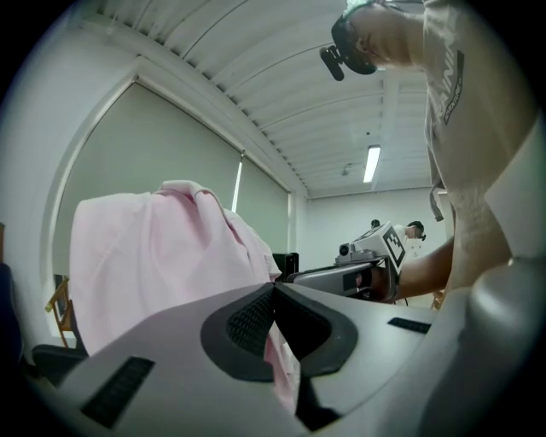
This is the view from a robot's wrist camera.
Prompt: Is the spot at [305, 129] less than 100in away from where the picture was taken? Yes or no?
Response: Yes

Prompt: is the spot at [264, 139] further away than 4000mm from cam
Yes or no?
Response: No

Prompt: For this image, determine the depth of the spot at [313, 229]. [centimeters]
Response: 362.5cm

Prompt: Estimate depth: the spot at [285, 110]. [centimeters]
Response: 146.2cm

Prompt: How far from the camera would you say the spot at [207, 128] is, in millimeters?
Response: 1381mm

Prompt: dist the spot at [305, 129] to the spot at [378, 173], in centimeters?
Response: 200.2cm

